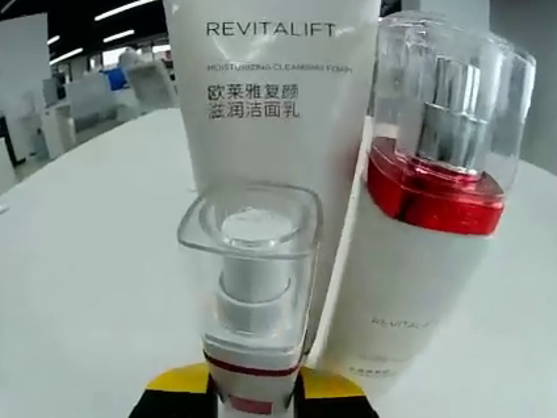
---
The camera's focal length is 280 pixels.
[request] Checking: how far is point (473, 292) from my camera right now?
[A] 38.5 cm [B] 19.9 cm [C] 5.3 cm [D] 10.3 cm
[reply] B
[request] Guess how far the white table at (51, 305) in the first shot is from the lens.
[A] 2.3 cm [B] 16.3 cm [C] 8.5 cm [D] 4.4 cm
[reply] B
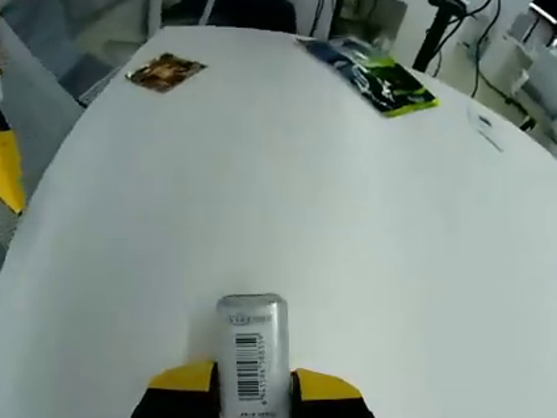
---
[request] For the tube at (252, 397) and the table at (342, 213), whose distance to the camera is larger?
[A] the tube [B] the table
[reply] B
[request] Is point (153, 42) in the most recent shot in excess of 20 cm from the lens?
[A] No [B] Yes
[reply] B
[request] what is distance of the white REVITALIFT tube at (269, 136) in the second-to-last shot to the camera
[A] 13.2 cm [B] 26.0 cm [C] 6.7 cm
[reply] C
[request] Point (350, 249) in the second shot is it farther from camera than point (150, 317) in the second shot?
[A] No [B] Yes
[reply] B
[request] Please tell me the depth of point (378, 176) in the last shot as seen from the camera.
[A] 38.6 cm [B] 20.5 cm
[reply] B
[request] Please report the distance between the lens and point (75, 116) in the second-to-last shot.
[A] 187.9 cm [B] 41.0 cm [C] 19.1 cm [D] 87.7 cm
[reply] A
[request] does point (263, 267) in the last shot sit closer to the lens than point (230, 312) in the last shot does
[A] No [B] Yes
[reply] A
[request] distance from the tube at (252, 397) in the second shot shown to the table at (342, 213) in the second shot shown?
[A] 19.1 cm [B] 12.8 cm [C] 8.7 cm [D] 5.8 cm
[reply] B
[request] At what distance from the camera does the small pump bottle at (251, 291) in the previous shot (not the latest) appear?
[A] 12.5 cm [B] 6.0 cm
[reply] B
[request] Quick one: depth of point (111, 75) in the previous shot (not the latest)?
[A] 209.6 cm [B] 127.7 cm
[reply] A
